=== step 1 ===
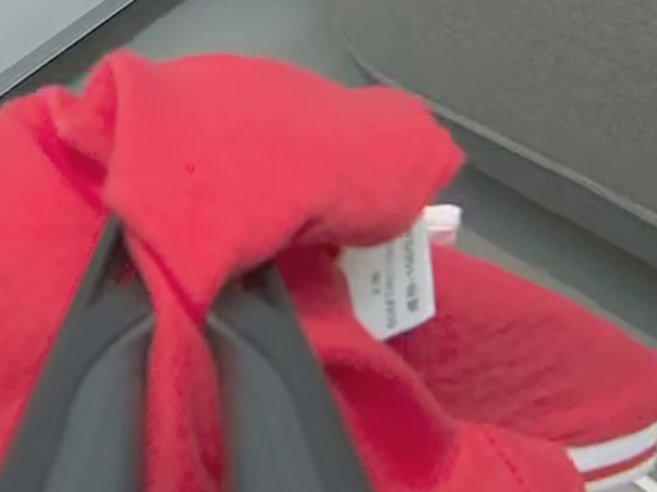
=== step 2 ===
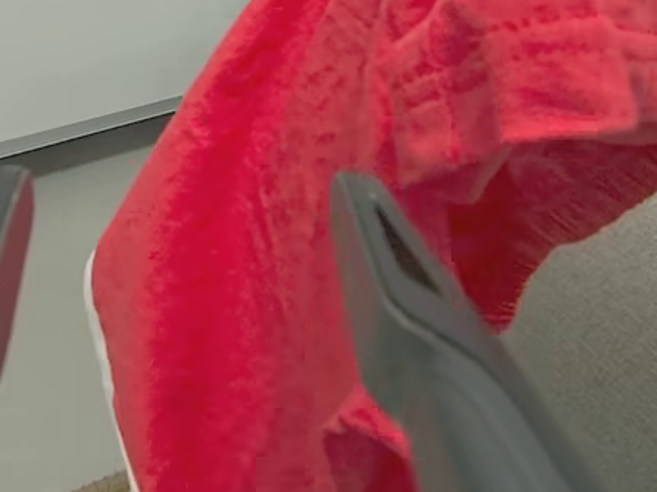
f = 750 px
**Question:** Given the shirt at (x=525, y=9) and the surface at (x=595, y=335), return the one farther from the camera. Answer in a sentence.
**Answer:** Comparing the shirt at (x=525, y=9) with the surface at (x=595, y=335), the object at greater depth is the surface at (x=595, y=335).

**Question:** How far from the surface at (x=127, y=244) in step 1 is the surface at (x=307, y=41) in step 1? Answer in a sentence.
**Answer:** The Euclidean distance from the surface at (x=307, y=41) in step 1 to the surface at (x=127, y=244) in step 1 measures 64.5 centimetres.

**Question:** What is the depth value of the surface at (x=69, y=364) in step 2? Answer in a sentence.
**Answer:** The surface at (x=69, y=364) in step 2 is at a depth of 62.2 centimetres.

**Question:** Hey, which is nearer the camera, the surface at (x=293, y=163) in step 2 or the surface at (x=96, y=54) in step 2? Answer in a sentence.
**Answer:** Weighing the surface at (x=293, y=163) in step 2 against the surface at (x=96, y=54) in step 2 for camera distance, the nearer is the surface at (x=293, y=163) in step 2.

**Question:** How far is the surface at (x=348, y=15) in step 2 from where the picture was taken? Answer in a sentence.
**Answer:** Along the camera's viewing axis, the surface at (x=348, y=15) in step 2 is 13.1 centimetres out.

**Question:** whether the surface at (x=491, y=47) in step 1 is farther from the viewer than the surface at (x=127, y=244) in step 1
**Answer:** Yes

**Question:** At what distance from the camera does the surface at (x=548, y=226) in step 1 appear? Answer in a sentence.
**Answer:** The surface at (x=548, y=226) in step 1 appears at a camera distance of 59.7 centimetres.

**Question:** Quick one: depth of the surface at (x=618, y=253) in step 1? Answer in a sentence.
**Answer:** Along the camera's viewing axis, the surface at (x=618, y=253) in step 1 is 58.5 centimetres out.

